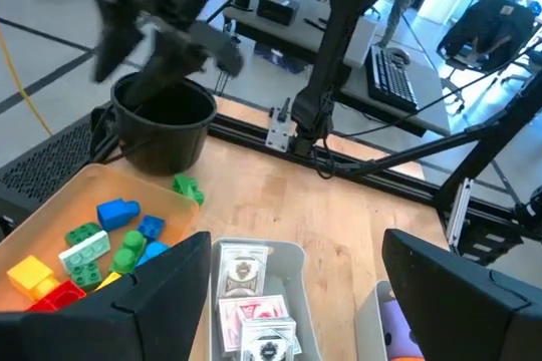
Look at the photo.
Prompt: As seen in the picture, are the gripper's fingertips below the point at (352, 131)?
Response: yes

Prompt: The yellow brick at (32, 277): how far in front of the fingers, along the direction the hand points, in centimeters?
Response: 22.9 cm

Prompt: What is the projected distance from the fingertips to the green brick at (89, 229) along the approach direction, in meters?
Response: 0.320 m

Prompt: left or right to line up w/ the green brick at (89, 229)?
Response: left

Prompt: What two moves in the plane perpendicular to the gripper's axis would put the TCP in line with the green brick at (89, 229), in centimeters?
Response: left: 26.6 cm, down: 16.6 cm

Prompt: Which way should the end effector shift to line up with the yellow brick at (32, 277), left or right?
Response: left

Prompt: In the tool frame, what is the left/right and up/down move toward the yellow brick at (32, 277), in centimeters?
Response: left: 29.2 cm, down: 18.3 cm

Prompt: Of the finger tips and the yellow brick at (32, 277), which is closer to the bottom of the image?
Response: the yellow brick at (32, 277)

